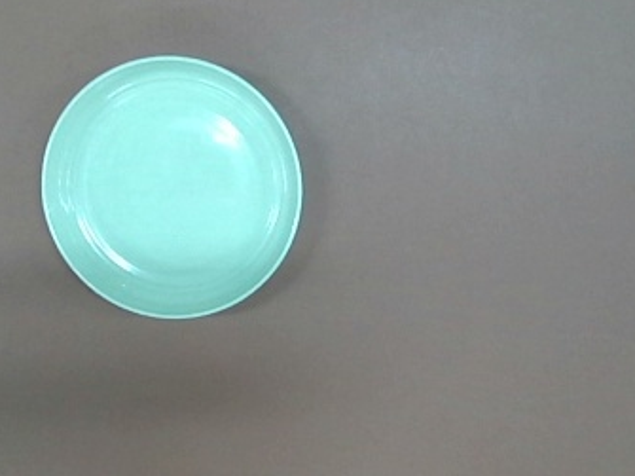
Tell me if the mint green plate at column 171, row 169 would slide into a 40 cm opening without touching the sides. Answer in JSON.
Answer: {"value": true}
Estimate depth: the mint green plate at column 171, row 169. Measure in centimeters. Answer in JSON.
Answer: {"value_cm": 57.7}
